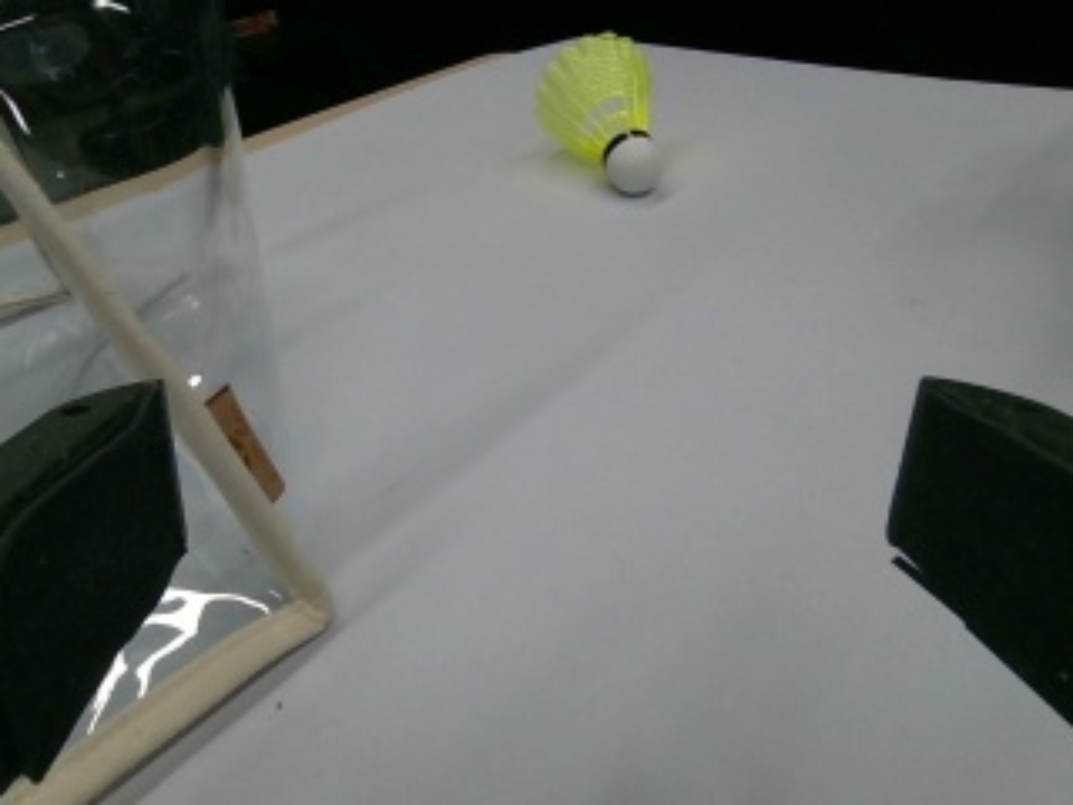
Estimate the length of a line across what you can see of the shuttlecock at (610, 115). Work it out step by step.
True size ≈ 6.0 cm
Opposite edges: (541, 122), (651, 111)
Size in the image = √((651 - 541)² + (122 - 111)²) = 111 px
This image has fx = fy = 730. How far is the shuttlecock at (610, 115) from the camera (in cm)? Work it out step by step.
Distance from the camera = focal length · true size / size in the image = 730 · 6.0 / 111 = 39.5 cm
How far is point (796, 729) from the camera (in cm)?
15.1
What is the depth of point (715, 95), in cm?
47.8
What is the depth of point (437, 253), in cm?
32.9
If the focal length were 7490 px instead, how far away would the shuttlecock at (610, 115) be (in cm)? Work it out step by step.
Distance from the camera = focal length · true size / size in the image = 7490 · 6.0 / 111 = 404.9 cm
